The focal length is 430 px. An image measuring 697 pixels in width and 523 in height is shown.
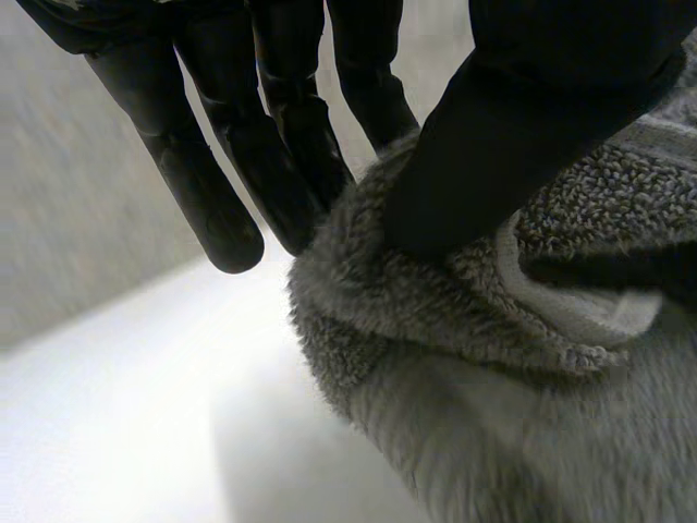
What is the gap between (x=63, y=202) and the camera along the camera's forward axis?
53.6cm

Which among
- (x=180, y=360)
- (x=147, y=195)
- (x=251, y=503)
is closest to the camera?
(x=251, y=503)

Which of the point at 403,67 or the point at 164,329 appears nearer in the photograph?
the point at 164,329

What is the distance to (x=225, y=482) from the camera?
0.293 meters

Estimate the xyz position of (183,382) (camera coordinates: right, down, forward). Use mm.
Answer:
(-150, 107, 386)

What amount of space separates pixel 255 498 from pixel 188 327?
0.232 metres

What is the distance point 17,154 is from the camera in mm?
505

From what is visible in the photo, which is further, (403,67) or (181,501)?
(403,67)

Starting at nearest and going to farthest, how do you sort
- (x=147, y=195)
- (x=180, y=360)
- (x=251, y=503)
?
(x=251, y=503) → (x=180, y=360) → (x=147, y=195)

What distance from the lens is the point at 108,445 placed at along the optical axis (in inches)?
13.54

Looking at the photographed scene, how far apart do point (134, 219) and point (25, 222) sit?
122mm

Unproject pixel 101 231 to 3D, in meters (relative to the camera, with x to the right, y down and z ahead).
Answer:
(-0.328, -0.044, 0.562)

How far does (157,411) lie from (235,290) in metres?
0.173

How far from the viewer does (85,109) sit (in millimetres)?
524

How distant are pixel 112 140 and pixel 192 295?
227mm

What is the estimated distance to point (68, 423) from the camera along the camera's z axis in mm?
378

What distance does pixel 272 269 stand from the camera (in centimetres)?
52.4

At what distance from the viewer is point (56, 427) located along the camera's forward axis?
1.237 feet

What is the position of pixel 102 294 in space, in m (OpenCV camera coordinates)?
(-0.336, 0.040, 0.578)

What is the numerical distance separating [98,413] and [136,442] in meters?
0.069

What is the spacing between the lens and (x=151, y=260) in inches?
23.48

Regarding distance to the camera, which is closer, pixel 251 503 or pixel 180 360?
pixel 251 503

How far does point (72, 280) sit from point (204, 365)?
11.36 inches
